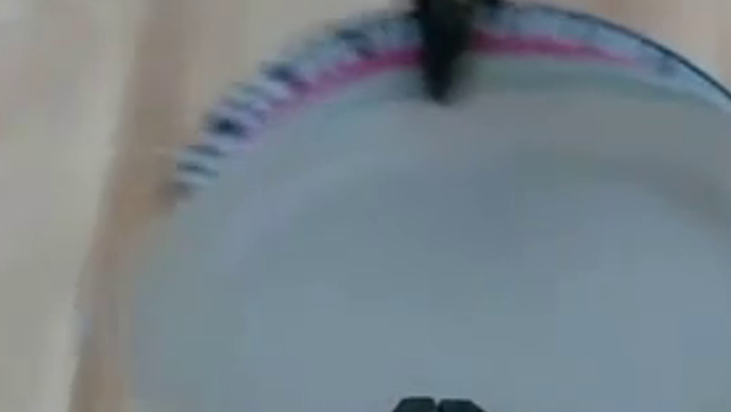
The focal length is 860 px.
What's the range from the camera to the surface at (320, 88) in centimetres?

28.2

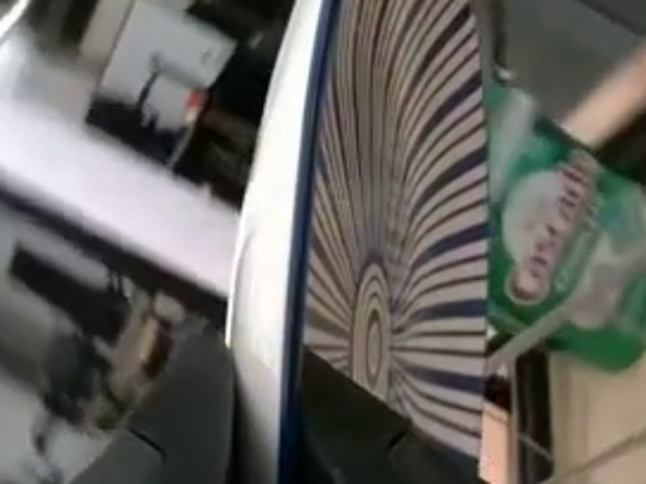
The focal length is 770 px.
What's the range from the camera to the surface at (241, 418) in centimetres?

8.7

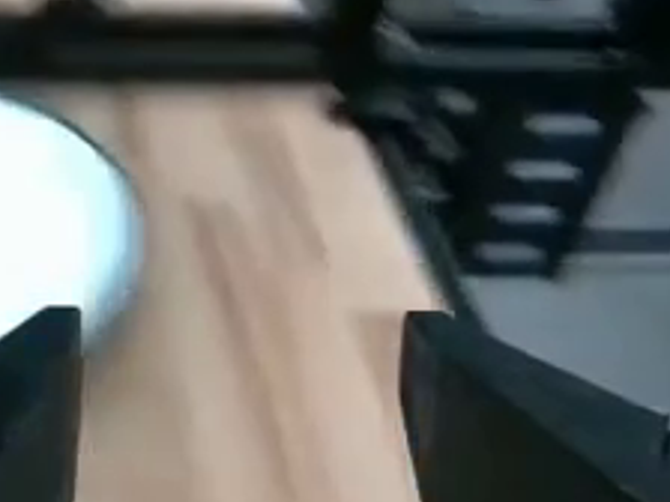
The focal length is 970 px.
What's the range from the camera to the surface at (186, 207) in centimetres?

55.4

